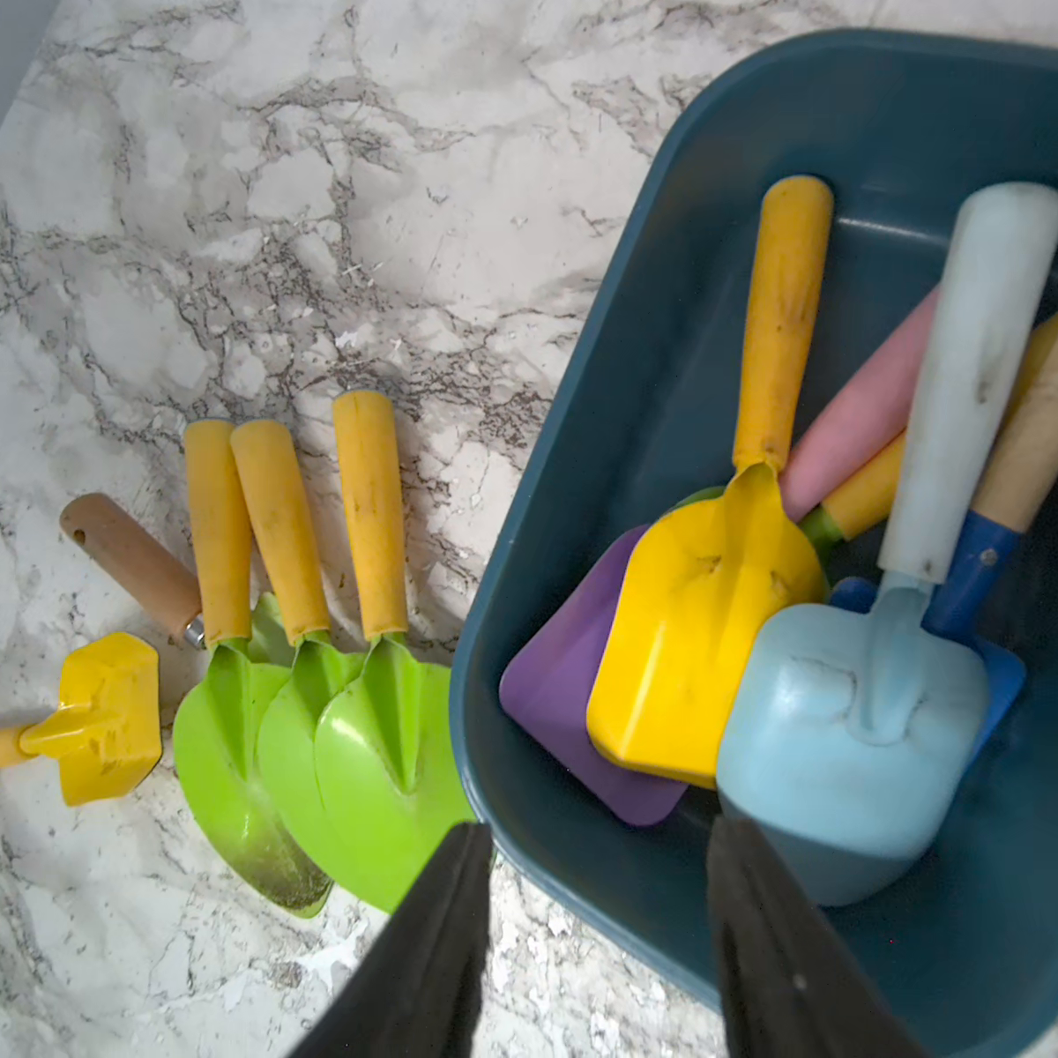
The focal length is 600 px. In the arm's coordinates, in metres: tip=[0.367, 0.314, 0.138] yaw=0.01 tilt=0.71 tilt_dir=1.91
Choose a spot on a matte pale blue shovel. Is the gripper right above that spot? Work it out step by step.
Matte pale blue shovel: at (853, 733)
Where the gripper would land: (671, 761)
Gap right in the picture: about 0.053 m
Gap up in the picture: about 0.011 m
Picture right, in the arm's axes = (cos(yaw), sin(yaw)) = (cos(0.01), sin(0.01)) = (1.000, 0.010)
Picture up, in the arm's axes = (-sin(yaw), cos(yaw)) = (-0.010, 1.000)
Move = gap right * picture right + gap up * picture up = 0.053 * (1.000, 0.010) + 0.011 * (-0.010, 1.000) = (0.053, 0.012) m
Goal = tip + move = (0.367, 0.314) + (0.053, 0.012) = (0.420, 0.326) m
Distance to move = sqrt(0.053^2 + 0.012^2) = 0.054 m
Lined up (within 0.02 m)? 0.054 >= 0.02, so no
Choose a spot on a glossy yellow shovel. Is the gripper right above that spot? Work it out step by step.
Glossy yellow shovel: at (705, 640)
Where the gripper would land: (671, 761)
Gap right in the picture: about 0.012 m
Gap up in the picture: about 0.036 m
Picture right, in the arm's axes = (cos(yaw), sin(yaw)) = (cos(0.01), sin(0.01)) = (1.000, 0.010)
Picture up, in the arm's axes = (-sin(yaw), cos(yaw)) = (-0.010, 1.000)
Move = gap right * picture right + gap up * picture up = 0.012 * (1.000, 0.010) + 0.036 * (-0.010, 1.000) = (0.012, 0.036) m
Goal = tip + move = (0.367, 0.314) + (0.012, 0.036) = (0.379, 0.350) m
Distance to move = sqrt(0.012^2 + 0.036^2) = 0.038 m
Lined up (within 0.02 m)? 0.038 >= 0.02, so no
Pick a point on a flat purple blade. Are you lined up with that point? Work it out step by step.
Flat purple blade: at (561, 695)
Where the gripper would land: (671, 761)
Gap right in the picture: about -0.036 m
Gap up in the picture: about 0.019 m
Picture right, in the arm's axes = (cos(yaw), sin(yaw)) = (cos(0.01), sin(0.01)) = (1.000, 0.010)
Picture up, in the arm's axes = (-sin(yaw), cos(yaw)) = (-0.010, 1.000)
Move = gap right * picture right + gap up * picture up = -0.036 * (1.000, 0.010) + 0.019 * (-0.010, 1.000) = (-0.036, 0.019) m
Goal = tip + move = (0.367, 0.314) + (-0.036, 0.019) = (0.331, 0.333) m
Distance to move = sqrt((-0.036)^2 + 0.019^2) = 0.041 m
Lined up (within 0.02 m)? 0.041 >= 0.02, so no
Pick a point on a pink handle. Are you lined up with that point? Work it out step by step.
Pink handle: at (863, 413)
Where the gripper would land: (671, 761)
Gap right in the picture: about 0.063 m
Gap up in the picture: about 0.101 m
Picture right, in the arm's axes = (cos(yaw), sin(yaw)) = (cos(0.01), sin(0.01)) = (1.000, 0.010)
Picture up, in the arm's axes = (-sin(yaw), cos(yaw)) = (-0.010, 1.000)
Move = gap right * picture right + gap up * picture up = 0.063 * (1.000, 0.010) + 0.101 * (-0.010, 1.000) = (0.062, 0.102) m
Goal = tip + move = (0.367, 0.314) + (0.062, 0.102) = (0.429, 0.416) m
Distance to move = sqrt(0.062^2 + 0.102^2) = 0.119 m
Lined up (within 0.02 m)? 0.119 >= 0.02, so no
